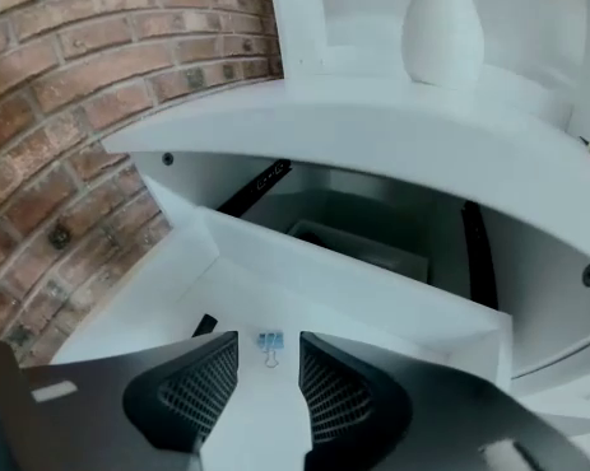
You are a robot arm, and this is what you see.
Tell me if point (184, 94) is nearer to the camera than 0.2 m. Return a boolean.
false

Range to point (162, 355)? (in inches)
2.3 in

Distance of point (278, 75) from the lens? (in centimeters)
49.9 cm

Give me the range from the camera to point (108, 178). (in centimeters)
21.7 cm

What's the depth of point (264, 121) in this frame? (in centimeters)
5.0 cm

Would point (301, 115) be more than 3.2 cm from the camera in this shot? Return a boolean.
true

